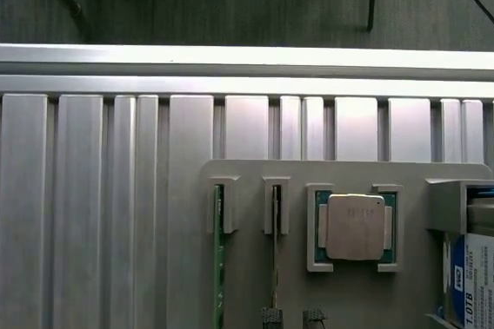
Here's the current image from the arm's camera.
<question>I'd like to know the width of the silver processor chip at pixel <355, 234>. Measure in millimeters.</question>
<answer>I'd estimate 38 mm.</answer>
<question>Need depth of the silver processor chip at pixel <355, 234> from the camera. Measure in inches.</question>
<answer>That's 8.9 in.</answer>
